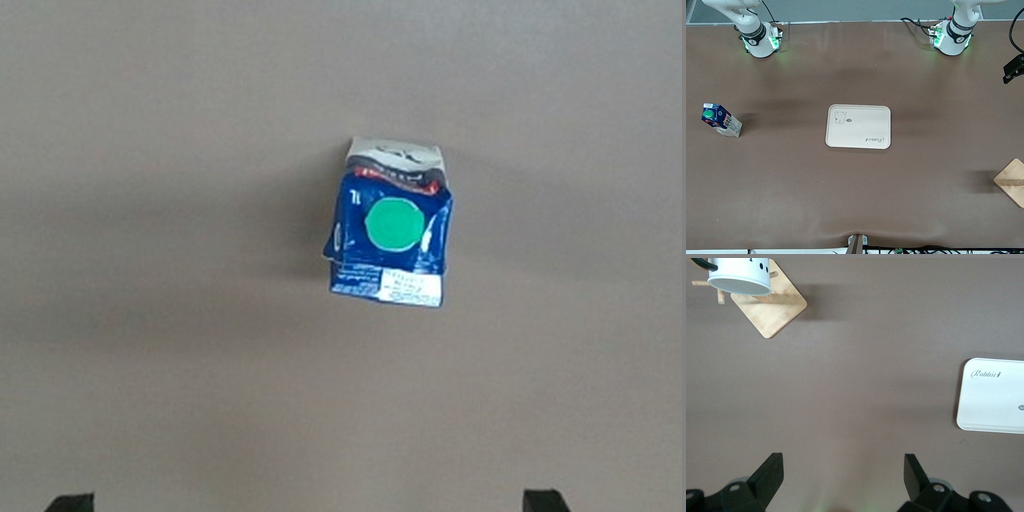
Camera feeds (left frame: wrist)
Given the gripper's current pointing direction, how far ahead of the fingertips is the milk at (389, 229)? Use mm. 278 mm
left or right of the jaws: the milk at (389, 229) right
